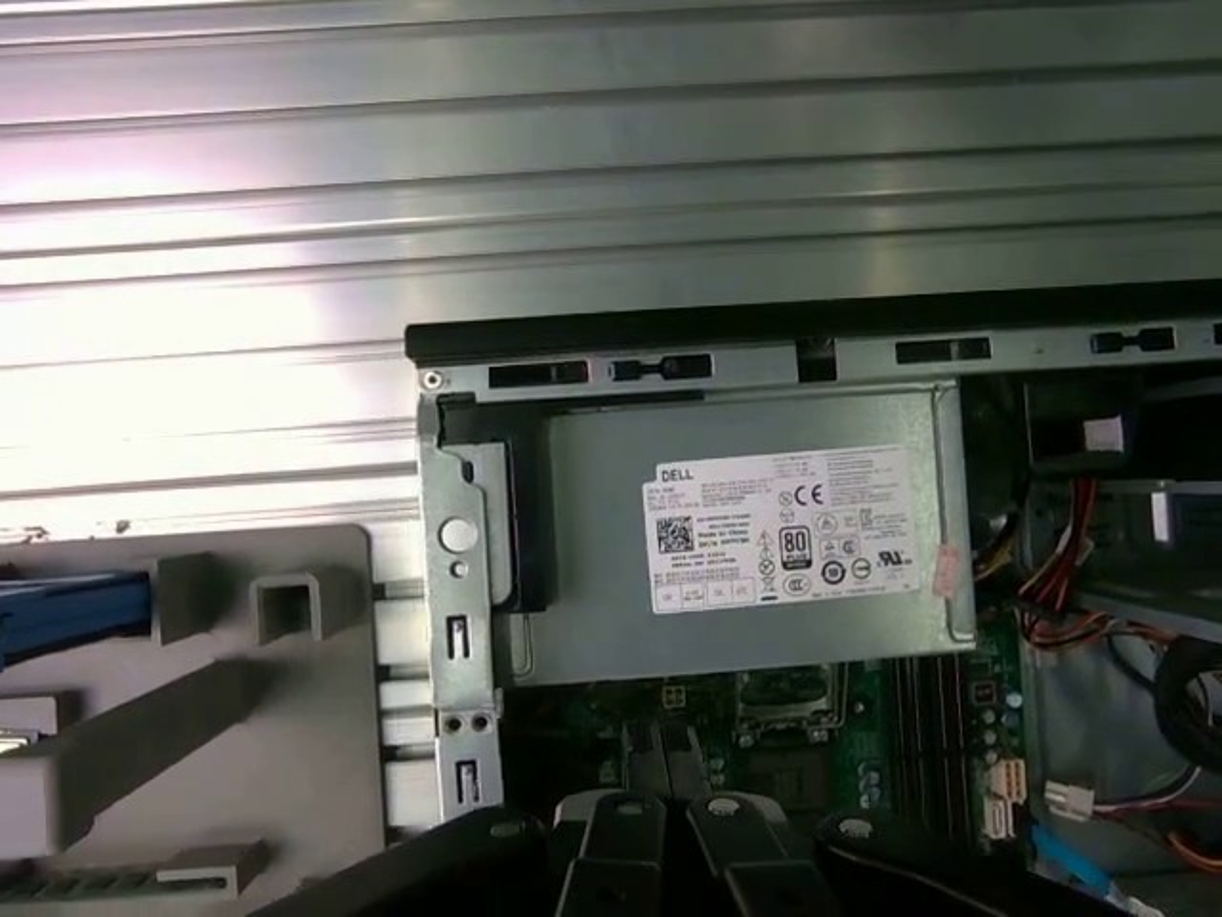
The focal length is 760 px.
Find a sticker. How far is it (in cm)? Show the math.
Position in the image: (791, 526)
Opposite edges: (648, 539), (911, 517)
Size in pixels = √((911 - 648)² + (539 - 517)²) = 264 px
Real size ≈ 7.6 cm
Depth = focal length · real size / size in pixels = 760 · 7.6 / 264 = 21.9 cm
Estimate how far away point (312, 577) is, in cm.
32.2
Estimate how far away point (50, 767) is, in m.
0.221
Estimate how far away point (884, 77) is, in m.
0.378
